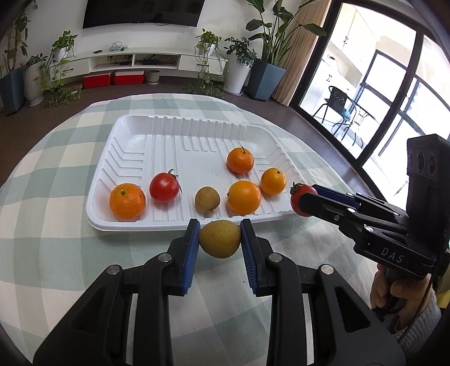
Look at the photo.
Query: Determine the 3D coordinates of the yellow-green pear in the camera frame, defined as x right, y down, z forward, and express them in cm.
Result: (0.1, 3.6, 10.6)
